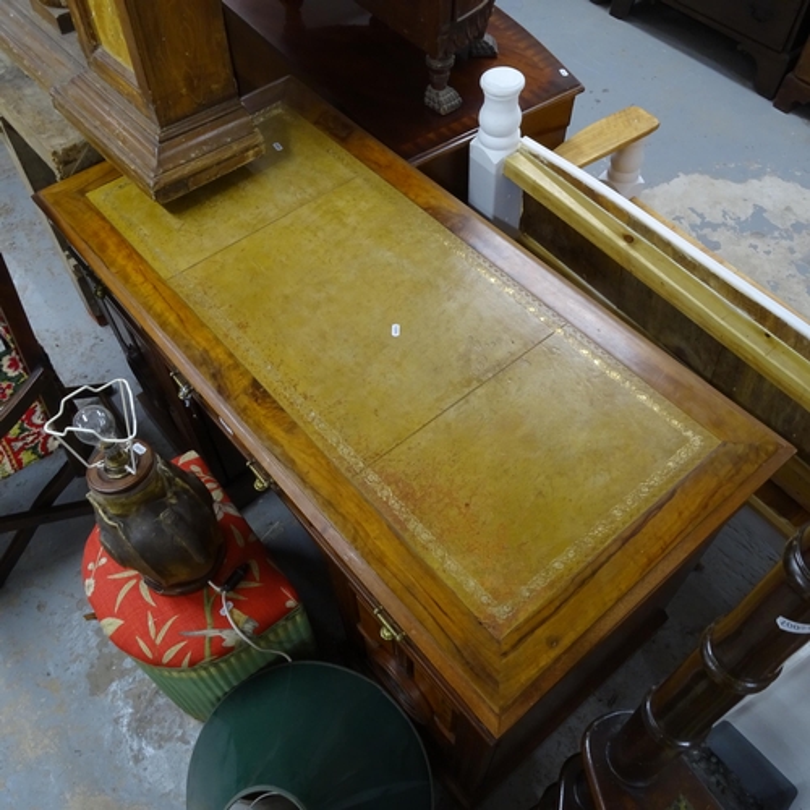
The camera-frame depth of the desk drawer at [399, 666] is 239.9 cm.
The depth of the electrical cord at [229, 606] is 233.9 cm.
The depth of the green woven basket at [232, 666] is 239.5 cm.
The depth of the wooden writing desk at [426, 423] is 211.0 cm.
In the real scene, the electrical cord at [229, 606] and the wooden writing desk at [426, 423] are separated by 58.9 cm, point to point.
